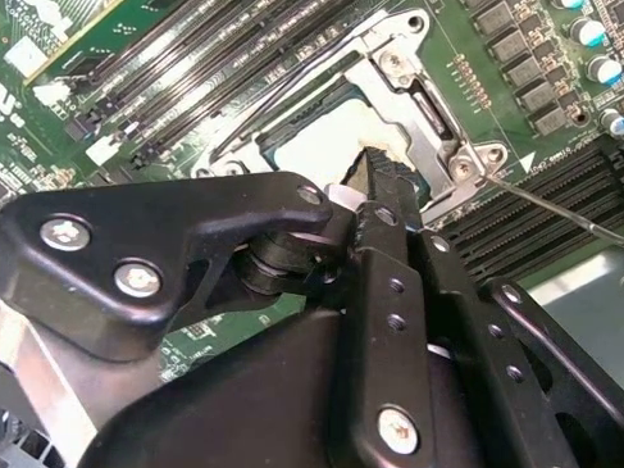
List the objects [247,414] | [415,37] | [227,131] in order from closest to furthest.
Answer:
[247,414] < [415,37] < [227,131]

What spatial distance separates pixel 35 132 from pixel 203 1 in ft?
0.271

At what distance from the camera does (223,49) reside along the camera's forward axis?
169 mm

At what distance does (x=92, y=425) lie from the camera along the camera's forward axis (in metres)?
0.062

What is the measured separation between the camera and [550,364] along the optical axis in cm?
10.1

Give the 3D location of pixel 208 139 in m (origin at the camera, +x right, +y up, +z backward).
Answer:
(-0.038, 0.035, -0.187)

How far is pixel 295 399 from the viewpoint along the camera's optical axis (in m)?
0.069

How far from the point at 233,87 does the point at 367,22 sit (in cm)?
5.0

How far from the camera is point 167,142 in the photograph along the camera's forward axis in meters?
0.188

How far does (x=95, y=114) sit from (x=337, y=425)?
0.475ft

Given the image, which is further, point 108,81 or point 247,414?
point 108,81

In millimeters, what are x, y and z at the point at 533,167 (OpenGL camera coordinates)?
(83, 25, -184)

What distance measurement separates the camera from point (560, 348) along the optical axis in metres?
0.103

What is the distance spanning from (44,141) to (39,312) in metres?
0.148

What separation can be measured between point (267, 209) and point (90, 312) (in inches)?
1.66

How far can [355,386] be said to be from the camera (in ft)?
0.220

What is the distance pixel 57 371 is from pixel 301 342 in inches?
1.30

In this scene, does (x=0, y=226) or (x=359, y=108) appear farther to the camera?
(x=359, y=108)

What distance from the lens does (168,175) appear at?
7.74 inches

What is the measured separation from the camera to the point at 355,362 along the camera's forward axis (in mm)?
72

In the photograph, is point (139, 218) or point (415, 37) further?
point (415, 37)

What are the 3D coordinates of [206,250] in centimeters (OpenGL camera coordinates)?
(-1.8, -0.3, -9.1)

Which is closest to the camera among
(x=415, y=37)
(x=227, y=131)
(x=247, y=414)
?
(x=247, y=414)
